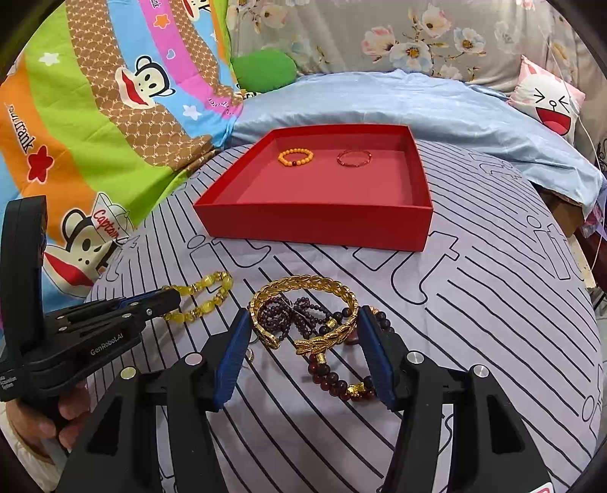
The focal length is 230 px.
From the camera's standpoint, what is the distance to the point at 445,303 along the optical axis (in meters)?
0.162

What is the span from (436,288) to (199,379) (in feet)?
0.593

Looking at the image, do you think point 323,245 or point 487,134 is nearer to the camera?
point 323,245

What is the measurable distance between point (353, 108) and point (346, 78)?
638 mm

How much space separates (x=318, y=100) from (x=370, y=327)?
0.665m

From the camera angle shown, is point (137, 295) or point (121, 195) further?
point (121, 195)

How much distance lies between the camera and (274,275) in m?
0.215

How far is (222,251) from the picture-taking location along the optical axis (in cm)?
25.2

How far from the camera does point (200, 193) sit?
36.2cm

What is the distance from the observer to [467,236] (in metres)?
0.201

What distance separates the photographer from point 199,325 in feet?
0.630

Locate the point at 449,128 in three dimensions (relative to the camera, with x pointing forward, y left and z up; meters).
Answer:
(0.390, -0.320, 0.281)

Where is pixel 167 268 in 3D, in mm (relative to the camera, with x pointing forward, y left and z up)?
(252, 168, -16)

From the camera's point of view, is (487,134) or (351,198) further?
(487,134)

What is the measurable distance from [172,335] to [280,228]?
0.489 ft

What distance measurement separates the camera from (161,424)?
0.127 metres

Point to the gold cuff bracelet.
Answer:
(306, 282)

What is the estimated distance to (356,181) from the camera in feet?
0.975
